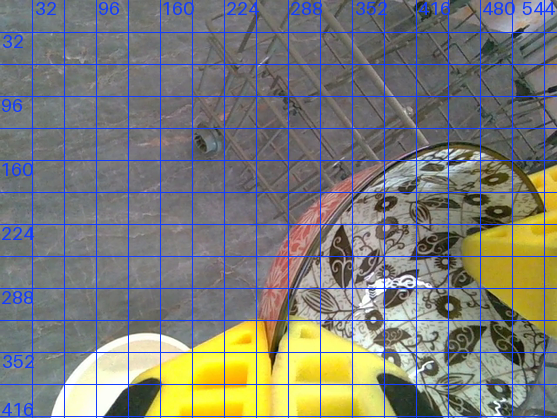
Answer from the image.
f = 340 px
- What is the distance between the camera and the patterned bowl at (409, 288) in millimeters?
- 151 mm.
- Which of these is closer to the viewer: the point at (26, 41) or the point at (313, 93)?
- The point at (26, 41).
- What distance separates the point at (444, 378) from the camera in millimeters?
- 138 mm.
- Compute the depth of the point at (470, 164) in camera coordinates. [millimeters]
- 107 mm.
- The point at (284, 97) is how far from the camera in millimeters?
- 459 mm.
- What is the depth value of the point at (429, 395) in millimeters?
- 136 mm.
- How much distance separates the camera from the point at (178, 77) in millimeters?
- 413 mm.
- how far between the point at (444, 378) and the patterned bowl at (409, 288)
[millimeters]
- 38 mm.
